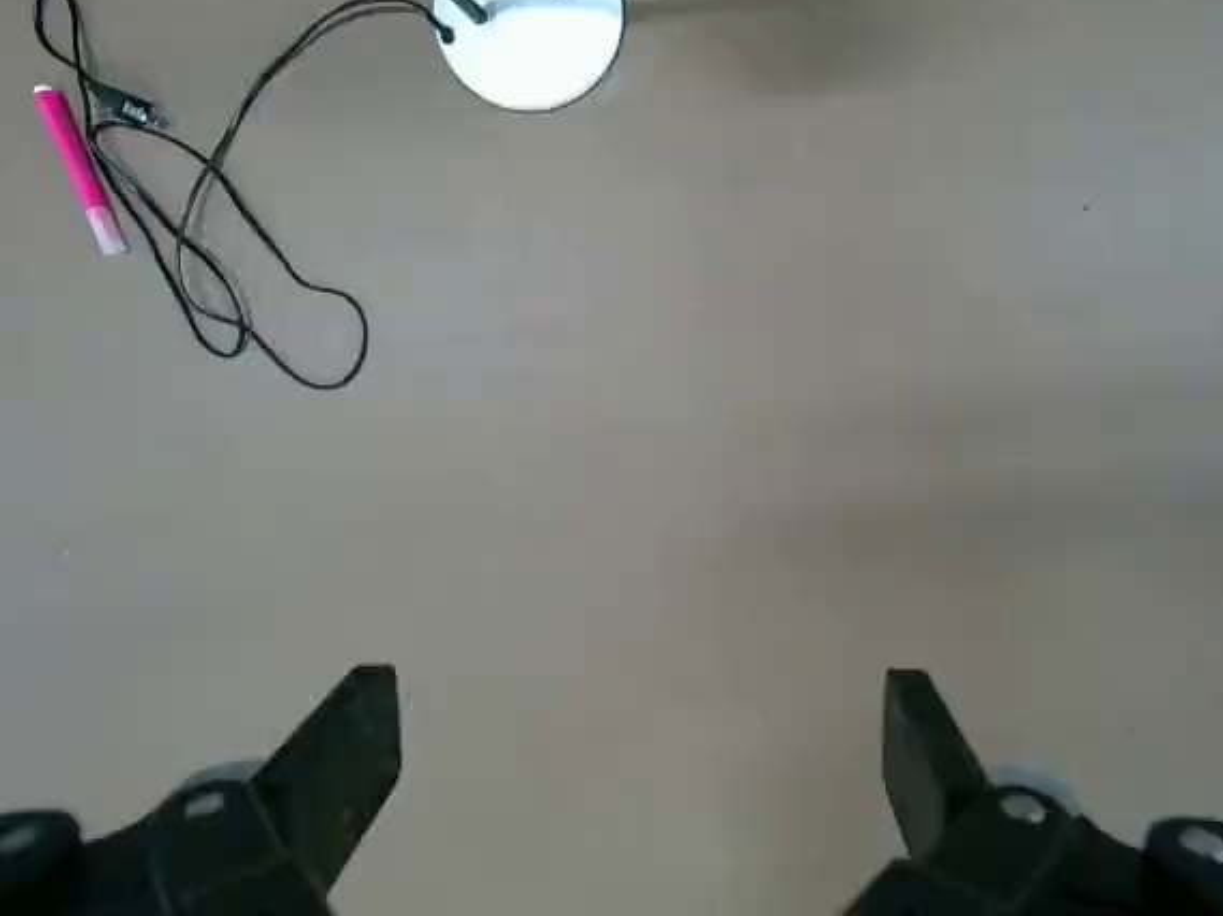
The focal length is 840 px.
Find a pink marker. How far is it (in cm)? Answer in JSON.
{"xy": [50, 104], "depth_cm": 61.9}
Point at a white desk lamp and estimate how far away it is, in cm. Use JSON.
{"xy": [538, 7], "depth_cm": 59.8}
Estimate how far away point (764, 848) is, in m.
0.666
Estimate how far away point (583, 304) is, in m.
0.633
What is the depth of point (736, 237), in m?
0.627
